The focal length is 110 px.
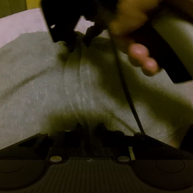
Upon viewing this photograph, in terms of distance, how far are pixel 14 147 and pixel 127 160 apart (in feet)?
0.256

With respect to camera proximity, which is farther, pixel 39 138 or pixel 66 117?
pixel 66 117

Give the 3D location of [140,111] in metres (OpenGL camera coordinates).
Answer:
(0.074, -0.024, -0.184)

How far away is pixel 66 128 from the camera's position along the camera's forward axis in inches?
5.73

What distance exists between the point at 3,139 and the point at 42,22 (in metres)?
0.319

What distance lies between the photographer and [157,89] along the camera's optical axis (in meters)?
0.216

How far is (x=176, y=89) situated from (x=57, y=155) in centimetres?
29.0

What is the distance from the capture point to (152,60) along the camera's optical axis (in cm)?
10.1

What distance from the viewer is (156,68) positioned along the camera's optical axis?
4.05 inches

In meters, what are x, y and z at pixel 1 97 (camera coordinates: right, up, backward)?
(-0.147, 0.000, -0.135)

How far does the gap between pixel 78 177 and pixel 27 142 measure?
57 mm

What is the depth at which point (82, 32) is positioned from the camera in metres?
0.261

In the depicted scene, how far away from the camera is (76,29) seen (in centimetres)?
26.3

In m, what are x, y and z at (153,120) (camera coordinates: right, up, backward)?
(0.100, -0.041, -0.182)

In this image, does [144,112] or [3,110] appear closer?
[3,110]

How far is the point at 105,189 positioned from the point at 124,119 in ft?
0.455

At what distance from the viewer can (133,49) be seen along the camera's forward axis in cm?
9.9

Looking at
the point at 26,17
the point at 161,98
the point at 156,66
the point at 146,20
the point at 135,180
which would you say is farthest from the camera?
the point at 26,17

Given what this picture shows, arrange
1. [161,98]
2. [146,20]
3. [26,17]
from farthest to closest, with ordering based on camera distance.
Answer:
[26,17], [161,98], [146,20]

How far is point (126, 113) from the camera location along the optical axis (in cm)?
17.6

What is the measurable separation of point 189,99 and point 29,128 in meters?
0.362

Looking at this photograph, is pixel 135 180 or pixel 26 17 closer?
pixel 135 180

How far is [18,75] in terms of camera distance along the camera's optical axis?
0.158 m
